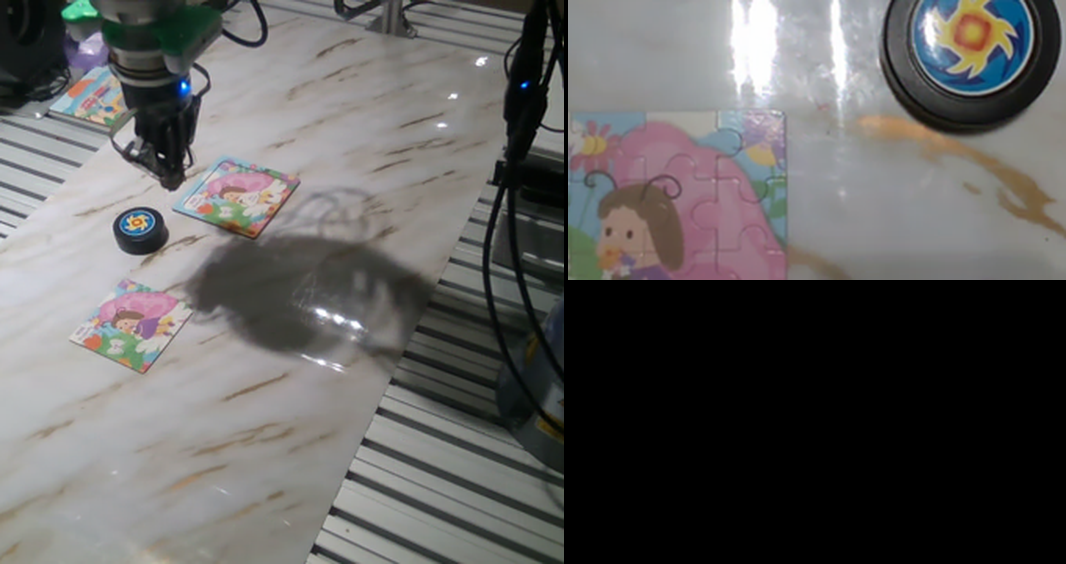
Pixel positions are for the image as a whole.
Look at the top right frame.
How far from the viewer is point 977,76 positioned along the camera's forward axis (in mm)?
331

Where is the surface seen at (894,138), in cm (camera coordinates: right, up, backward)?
(3.4, 0.1, -36.2)

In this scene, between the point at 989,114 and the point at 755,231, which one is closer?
the point at 989,114

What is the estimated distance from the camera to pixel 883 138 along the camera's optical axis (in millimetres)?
362

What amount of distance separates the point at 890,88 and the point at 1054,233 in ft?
0.31

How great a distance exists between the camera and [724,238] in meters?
0.36

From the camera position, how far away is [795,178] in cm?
36.2

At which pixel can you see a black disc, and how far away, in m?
[971,41], 0.331 m

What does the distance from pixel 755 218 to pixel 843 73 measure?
7.4 cm

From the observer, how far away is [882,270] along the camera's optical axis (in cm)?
36.0

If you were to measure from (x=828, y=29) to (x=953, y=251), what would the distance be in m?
0.11

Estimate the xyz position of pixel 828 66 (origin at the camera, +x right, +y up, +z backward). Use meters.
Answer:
(0.005, 0.032, -0.363)

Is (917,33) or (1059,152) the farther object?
(1059,152)

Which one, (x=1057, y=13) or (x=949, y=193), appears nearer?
(x=1057, y=13)

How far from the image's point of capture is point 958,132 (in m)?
0.36

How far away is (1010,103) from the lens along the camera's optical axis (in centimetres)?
33.2

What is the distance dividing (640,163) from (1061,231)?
185mm

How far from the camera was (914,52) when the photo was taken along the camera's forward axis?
333 mm
